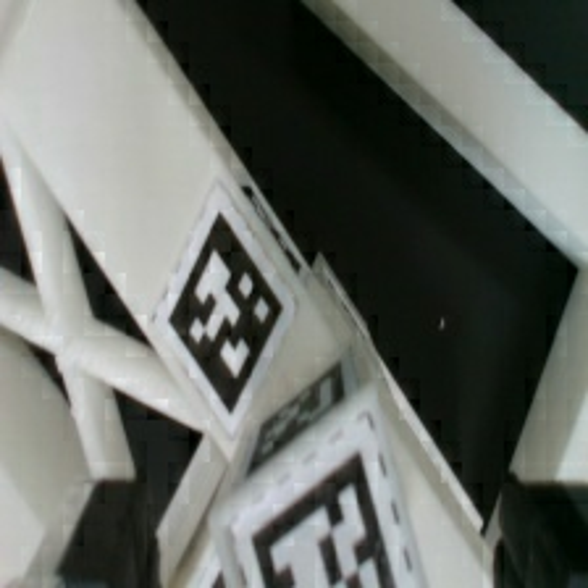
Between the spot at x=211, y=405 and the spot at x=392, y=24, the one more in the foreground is the spot at x=211, y=405.
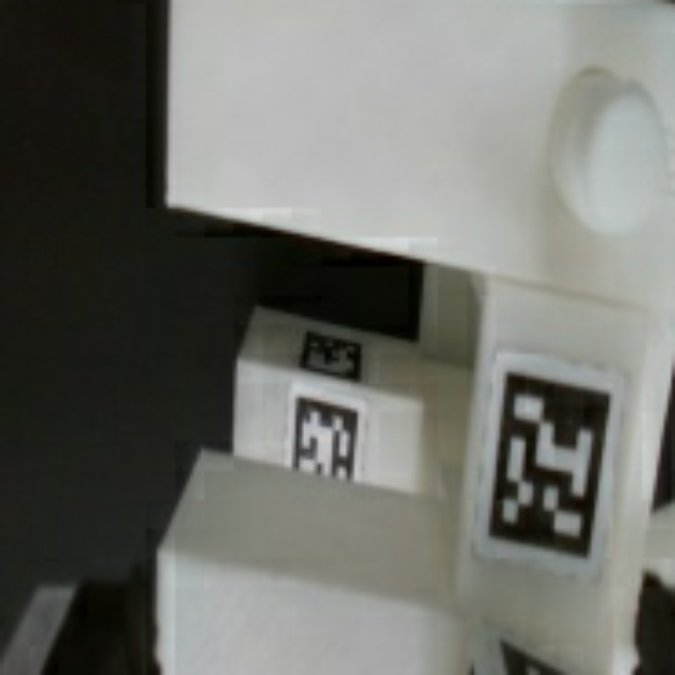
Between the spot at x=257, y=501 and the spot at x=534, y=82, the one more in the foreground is the spot at x=534, y=82.
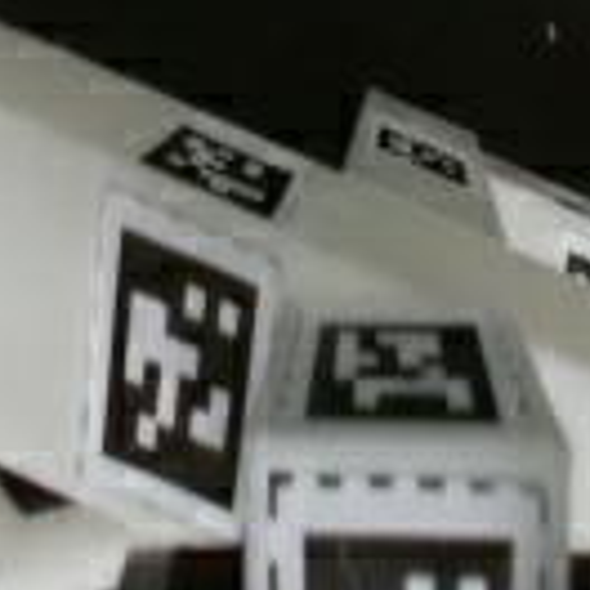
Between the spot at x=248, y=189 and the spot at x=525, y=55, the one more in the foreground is the spot at x=248, y=189.
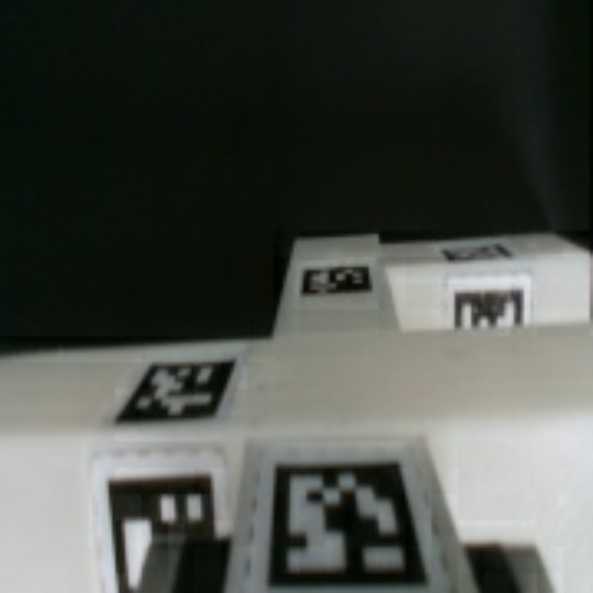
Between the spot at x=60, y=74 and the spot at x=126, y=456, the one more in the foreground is the spot at x=126, y=456.
